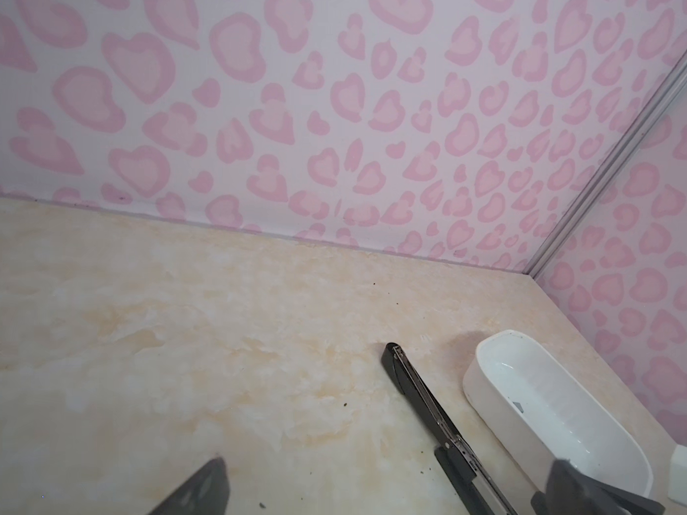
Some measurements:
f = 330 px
Q: I need the approach-axis distance from the fingertips to the stapler near (435, 403). Answer in mm. Tell me briefly.
A: Looks like 251 mm.
Q: how far left or right do the fingers have to go to be in line with the stapler near (435, 403)
Answer in mm. Answer in a sentence.
A: I'd say 68 mm to the right.
